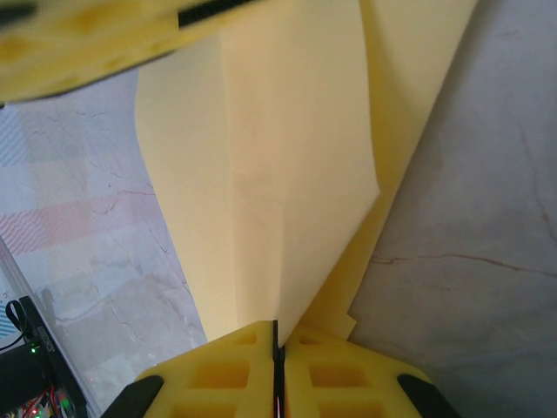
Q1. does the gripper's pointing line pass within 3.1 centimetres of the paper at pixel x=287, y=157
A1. no

